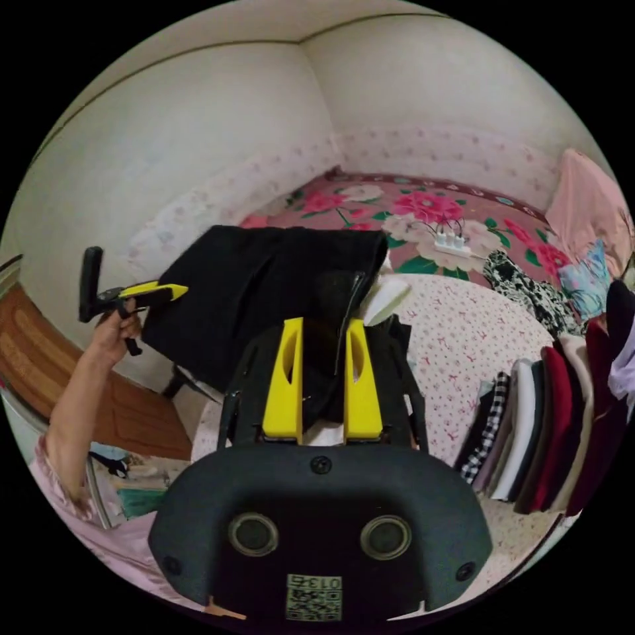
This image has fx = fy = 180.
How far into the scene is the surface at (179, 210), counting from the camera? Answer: It's about 137.7cm away.
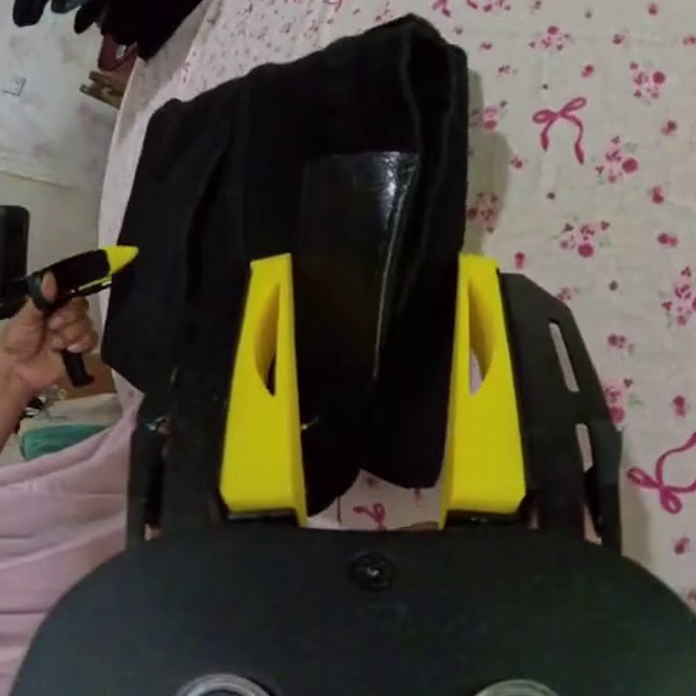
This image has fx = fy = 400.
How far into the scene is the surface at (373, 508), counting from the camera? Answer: It's about 28.2cm away.
